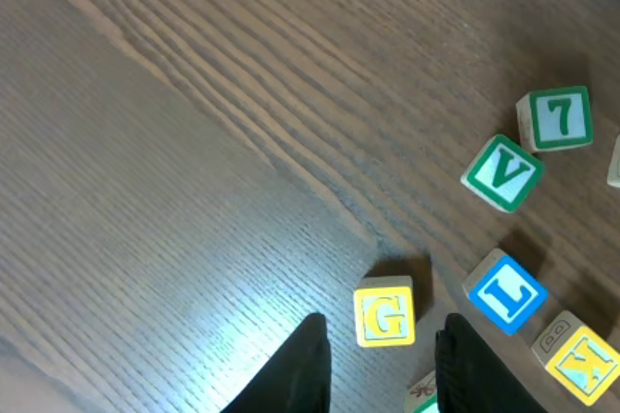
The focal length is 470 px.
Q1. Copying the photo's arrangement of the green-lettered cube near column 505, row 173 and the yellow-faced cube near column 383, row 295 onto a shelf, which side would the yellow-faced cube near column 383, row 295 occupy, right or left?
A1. left

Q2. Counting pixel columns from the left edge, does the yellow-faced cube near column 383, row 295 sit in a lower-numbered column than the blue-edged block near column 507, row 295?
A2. yes

